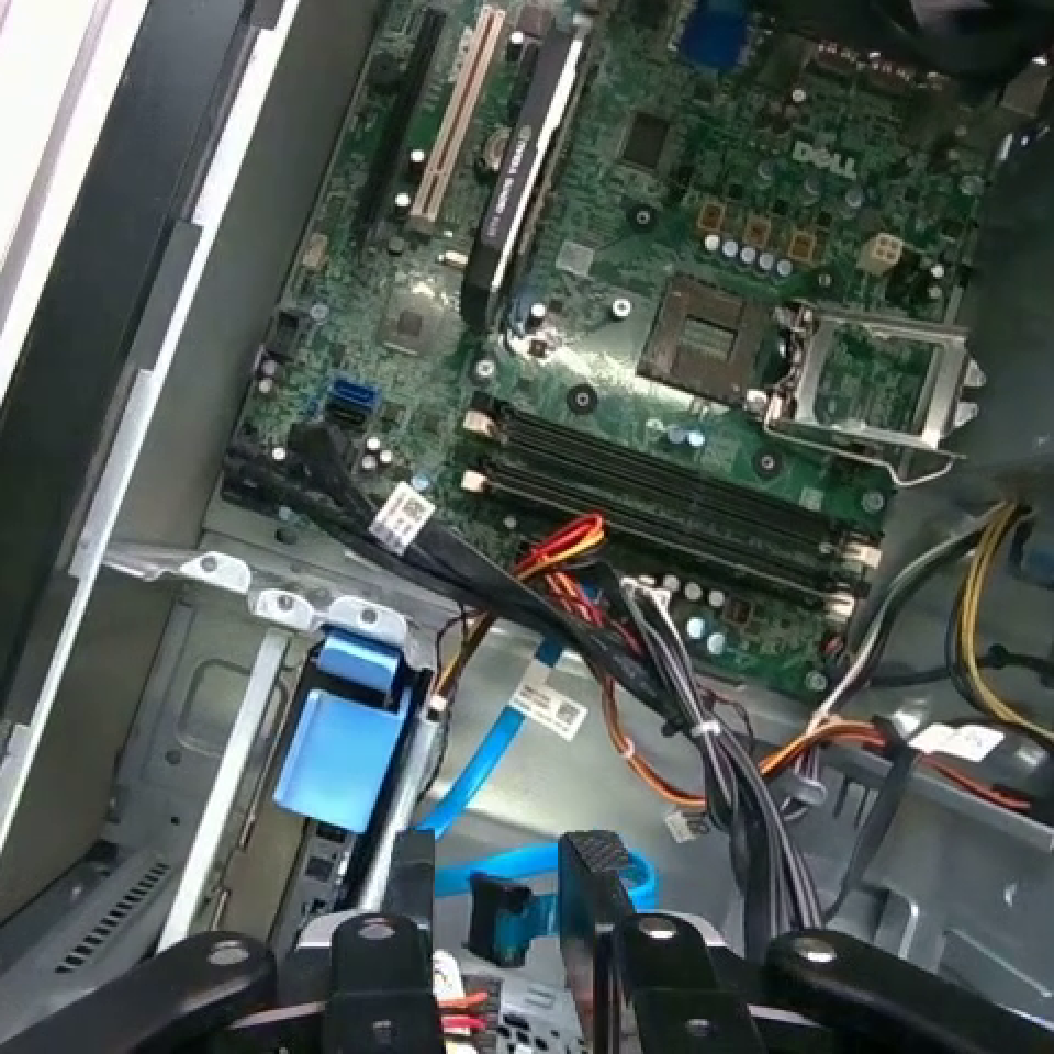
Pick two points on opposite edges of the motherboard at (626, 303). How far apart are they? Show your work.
Real size ≈ 24.9 cm
Edge pixels: (324, 193), (957, 425)
Size in the image = √((957 − 324)² + (425 − 193)²) = 674 px
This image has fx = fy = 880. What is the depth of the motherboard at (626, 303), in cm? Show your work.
Distance from the camera = focal length × real size ÷ size in the image = 880 × 24.9 ÷ 674 = 32.5 cm
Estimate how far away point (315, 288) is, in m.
0.331
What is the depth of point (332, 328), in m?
0.331
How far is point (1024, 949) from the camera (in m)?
0.202
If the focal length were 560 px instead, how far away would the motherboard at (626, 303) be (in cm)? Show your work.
Distance from the camera = focal length × real size ÷ size in the image = 560 × 24.9 ÷ 674 = 20.7 cm
